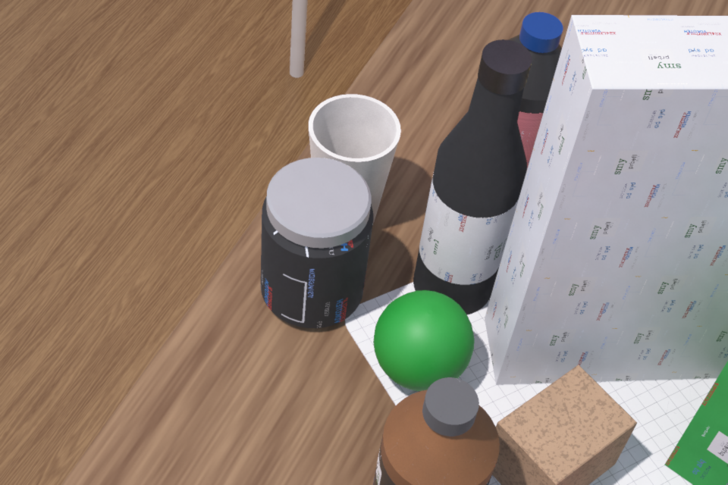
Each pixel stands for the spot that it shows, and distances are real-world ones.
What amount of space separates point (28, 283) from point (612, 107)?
1.536 metres

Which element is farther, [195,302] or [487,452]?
[195,302]

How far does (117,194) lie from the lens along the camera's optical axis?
2.104 meters

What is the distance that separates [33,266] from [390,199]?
121.9 cm

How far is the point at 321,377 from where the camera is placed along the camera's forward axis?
82.0cm

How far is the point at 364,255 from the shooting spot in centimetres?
80.1

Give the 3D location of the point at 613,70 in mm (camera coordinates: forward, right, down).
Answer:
(605, 129, -89)

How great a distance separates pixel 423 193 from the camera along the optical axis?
932 millimetres

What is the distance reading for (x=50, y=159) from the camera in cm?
214.2

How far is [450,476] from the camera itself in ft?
2.152

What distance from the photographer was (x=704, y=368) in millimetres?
832

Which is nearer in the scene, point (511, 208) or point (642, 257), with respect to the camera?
point (642, 257)

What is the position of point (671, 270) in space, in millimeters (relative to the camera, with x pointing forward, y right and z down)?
(731, 193, 18)

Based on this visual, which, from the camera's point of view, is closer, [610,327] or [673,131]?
[673,131]

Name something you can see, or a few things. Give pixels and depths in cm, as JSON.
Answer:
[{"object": "box", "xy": [563, 434], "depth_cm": 73.8}, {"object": "ball", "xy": [423, 339], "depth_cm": 76.8}]

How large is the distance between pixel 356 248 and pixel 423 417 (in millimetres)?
160

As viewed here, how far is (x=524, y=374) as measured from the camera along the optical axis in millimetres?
818

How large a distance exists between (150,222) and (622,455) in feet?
4.592
